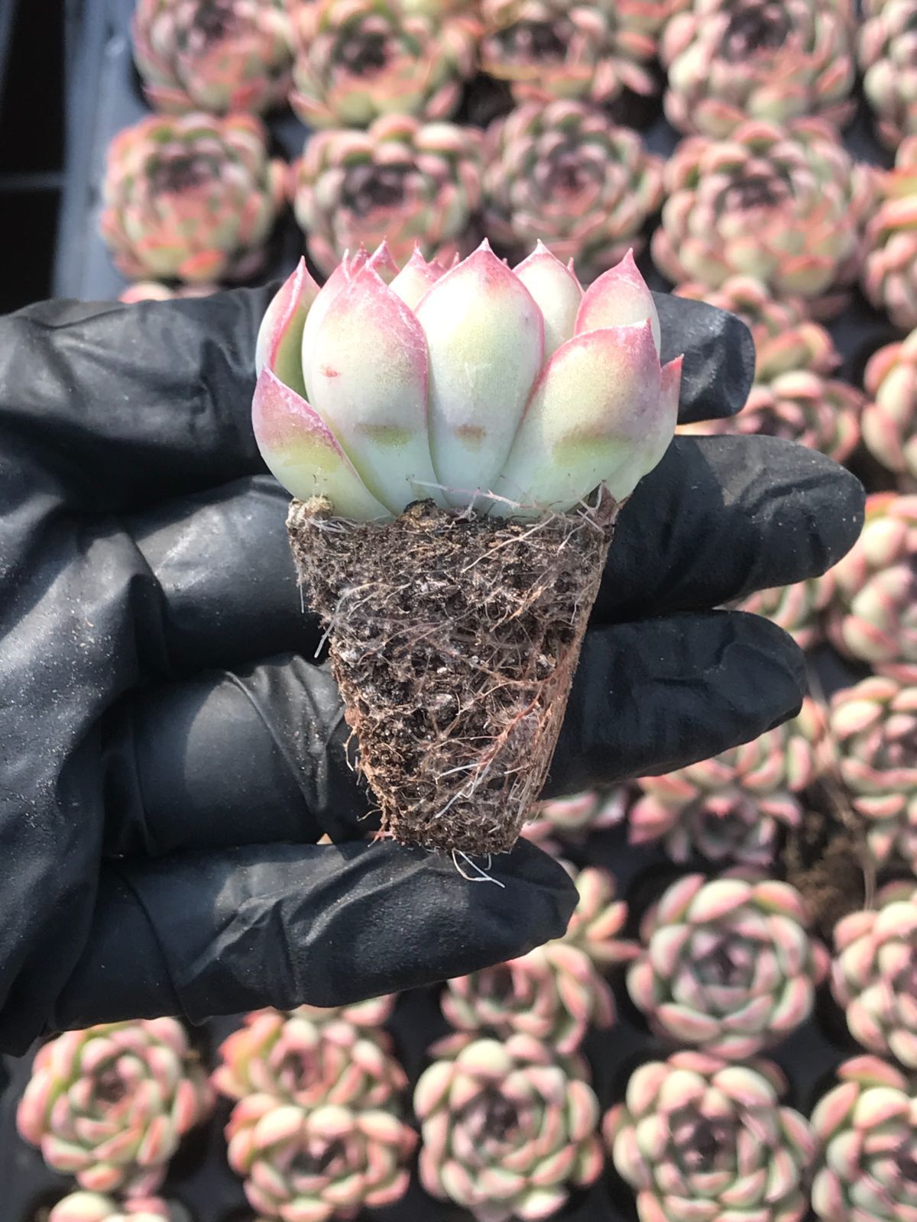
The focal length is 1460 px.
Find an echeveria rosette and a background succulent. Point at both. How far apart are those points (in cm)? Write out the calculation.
Echeveria rosette: at (462, 385), depth ~ 18.9 cm
Background succulent: at (767, 211), depth ~ 30.6 cm
Difference across the image ~ 8.4 cm
Depth difference = 30.6 - 18.9 = 11.7 cm
Straight-line distance = sqrt(difference across the image**2 + depth difference**2) = sqrt(8.4**2 + 11.7**2) = 14.4 cm
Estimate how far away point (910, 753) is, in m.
0.29
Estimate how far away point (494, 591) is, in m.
0.20
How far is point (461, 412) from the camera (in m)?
0.19
